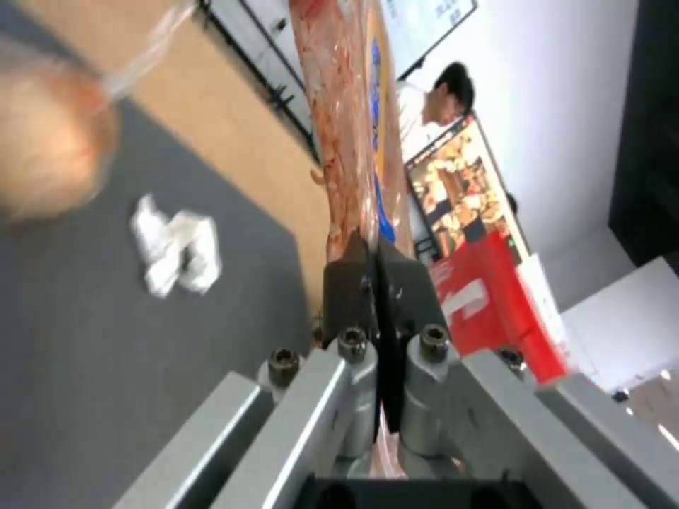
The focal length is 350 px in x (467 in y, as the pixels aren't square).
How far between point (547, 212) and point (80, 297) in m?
5.708

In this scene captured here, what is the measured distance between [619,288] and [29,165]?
6.387 m

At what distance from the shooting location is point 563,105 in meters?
3.865

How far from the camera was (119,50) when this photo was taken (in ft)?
1.319

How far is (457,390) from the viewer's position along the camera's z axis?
8.4 cm

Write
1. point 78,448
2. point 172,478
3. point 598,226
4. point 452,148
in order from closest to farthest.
point 172,478 < point 78,448 < point 452,148 < point 598,226

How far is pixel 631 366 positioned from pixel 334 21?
6080 millimetres

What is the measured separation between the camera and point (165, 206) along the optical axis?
14.15 inches

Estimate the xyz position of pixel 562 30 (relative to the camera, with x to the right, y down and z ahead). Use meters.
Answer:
(2.183, -1.655, 3.321)

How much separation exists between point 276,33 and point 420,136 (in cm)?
150.4

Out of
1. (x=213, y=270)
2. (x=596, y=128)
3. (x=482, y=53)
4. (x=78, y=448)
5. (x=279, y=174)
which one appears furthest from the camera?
(x=596, y=128)

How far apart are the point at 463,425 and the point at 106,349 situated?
261 millimetres

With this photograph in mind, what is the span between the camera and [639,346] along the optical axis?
460.1cm

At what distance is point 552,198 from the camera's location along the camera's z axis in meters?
4.785

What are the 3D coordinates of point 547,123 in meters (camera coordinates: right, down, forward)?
(2.434, -1.167, 3.975)

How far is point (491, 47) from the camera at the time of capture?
3.282 metres

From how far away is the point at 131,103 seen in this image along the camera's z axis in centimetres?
38.0

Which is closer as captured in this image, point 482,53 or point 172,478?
point 172,478

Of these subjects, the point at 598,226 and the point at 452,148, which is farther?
the point at 598,226

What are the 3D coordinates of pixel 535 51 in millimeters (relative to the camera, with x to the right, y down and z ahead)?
(1957, -1539, 3400)

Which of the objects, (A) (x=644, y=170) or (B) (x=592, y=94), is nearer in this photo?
(B) (x=592, y=94)

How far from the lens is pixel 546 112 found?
12.707ft

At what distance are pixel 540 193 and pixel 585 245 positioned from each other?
1615 mm
